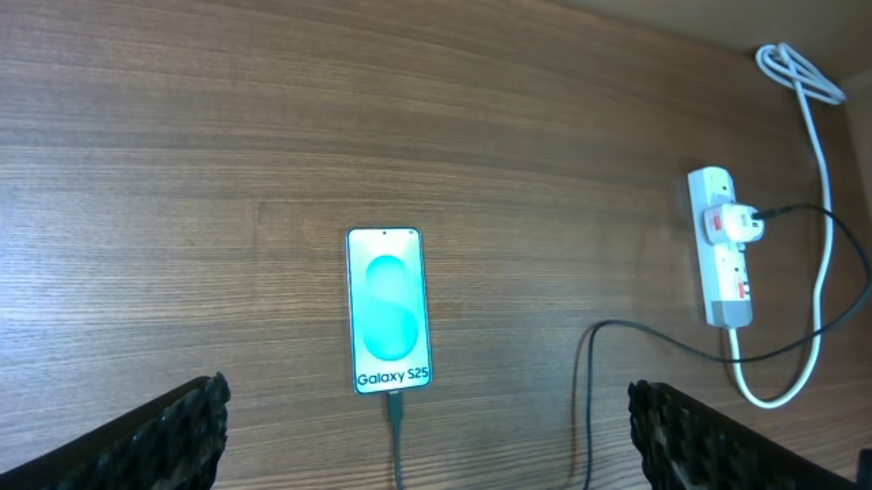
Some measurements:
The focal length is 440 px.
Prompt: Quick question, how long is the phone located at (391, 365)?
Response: 5.6 inches.

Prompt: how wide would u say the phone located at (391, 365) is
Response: 2.7 inches.

